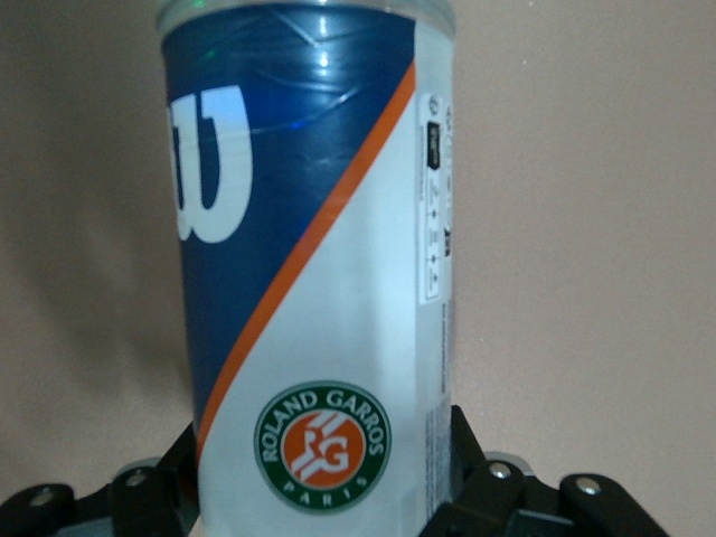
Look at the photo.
In the wrist camera image, pointing straight at the can seen at x=312, y=270 requires the gripper to move up.
